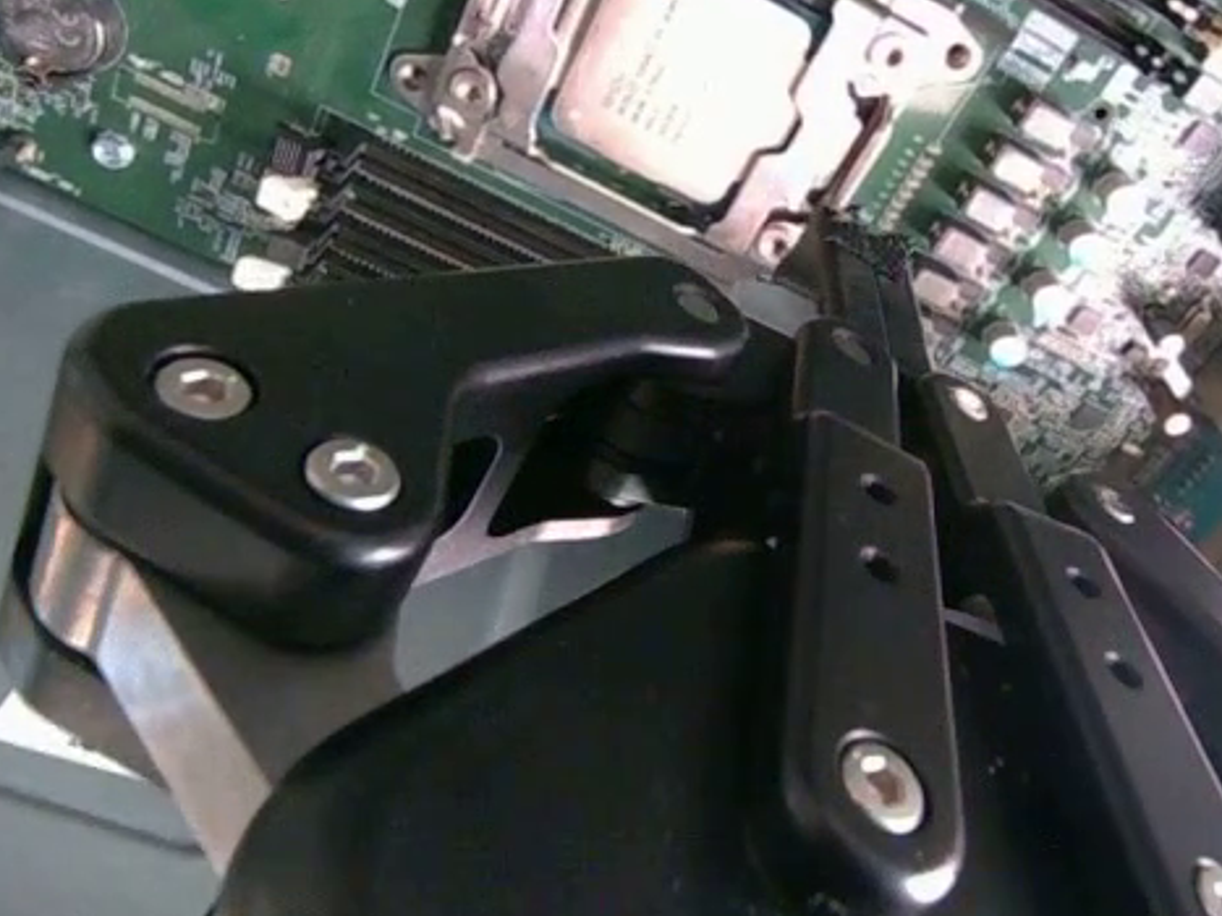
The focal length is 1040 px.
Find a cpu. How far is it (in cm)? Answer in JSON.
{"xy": [676, 74], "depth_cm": 20.0}
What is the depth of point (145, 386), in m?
0.07
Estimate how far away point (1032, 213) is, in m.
0.22
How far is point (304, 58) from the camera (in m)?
0.21
